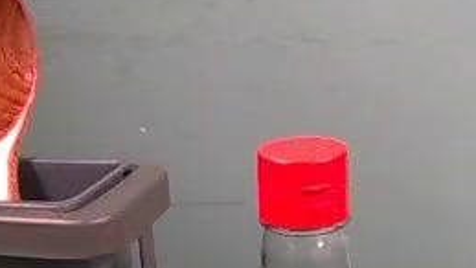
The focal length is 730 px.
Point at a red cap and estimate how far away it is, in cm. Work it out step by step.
Pixel: (306, 195)
Endpoints: (260, 183), (348, 183)
Size in pixels = 348 - 260 = 88 px
True size ≈ 2.7 cm
Distance from the camera = focal length · true size / size in pixels = 730 · 2.7 / 88 = 22.4 cm
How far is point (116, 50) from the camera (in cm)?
80.2
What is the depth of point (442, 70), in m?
0.731
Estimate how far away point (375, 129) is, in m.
0.768
